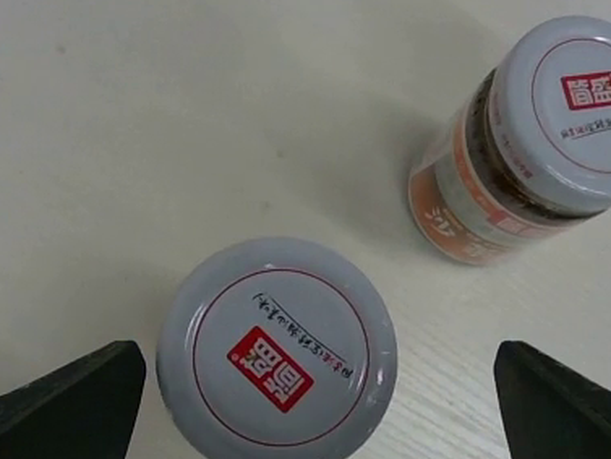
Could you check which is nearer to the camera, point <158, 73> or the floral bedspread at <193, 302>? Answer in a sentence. I'd need a view that shows the floral bedspread, and this one doesn't.
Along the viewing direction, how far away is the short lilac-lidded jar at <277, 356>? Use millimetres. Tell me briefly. 156 mm from the camera.
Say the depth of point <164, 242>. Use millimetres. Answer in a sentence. Point <164, 242> sits about 255 mm away.
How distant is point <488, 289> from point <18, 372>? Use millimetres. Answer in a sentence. They're about 192 mm apart.
